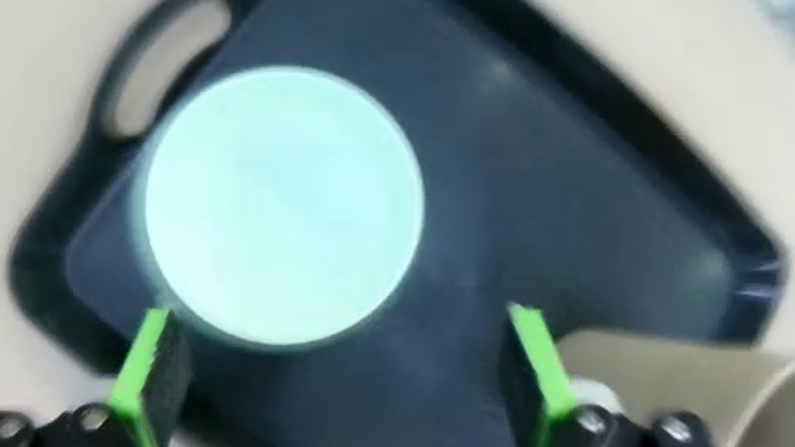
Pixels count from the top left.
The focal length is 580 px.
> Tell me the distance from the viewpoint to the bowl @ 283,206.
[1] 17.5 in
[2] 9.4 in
2
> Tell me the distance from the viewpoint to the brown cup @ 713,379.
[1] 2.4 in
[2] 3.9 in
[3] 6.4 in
3
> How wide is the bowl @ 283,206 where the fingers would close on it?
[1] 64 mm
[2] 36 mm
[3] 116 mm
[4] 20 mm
3
